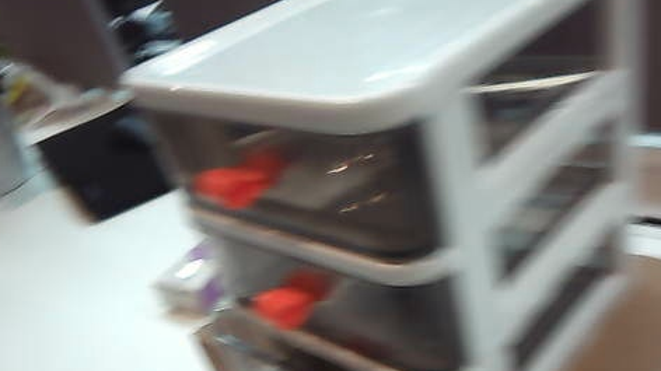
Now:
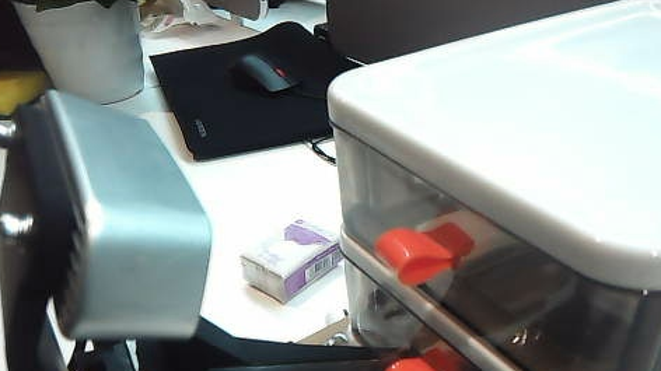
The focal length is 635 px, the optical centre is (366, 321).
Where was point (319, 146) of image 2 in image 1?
hidden
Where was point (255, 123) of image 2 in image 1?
[144, 175]
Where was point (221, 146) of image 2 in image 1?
[120, 201]
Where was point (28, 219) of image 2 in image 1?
out of view
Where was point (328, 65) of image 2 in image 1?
hidden
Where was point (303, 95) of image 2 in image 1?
hidden
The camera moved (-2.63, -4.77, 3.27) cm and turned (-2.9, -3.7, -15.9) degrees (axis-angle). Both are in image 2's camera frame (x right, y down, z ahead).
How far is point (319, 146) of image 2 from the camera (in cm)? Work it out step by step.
In image 1: hidden, so can't triangulate
Depth ≈ 76.1 cm
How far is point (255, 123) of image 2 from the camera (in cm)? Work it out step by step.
In image 1: (144, 175)
Lens distortion: small
Without the rotation = (144, 175) rotated by (2.9, 3.7, 15.9) degrees = (238, 94)
Disparity in y = 94 - 123 = -29 px
Pixels from centre = 94 - 321 = -227 px
Depth = (focal length · move down - pixels from centre · move ahead) / disparity = (635 · (-4.77) - (-227) · 3.27) / (-29) = (-3028.95 - (-742.29)) / (-29) = -2286.66 / (-29) = 78.9 cm
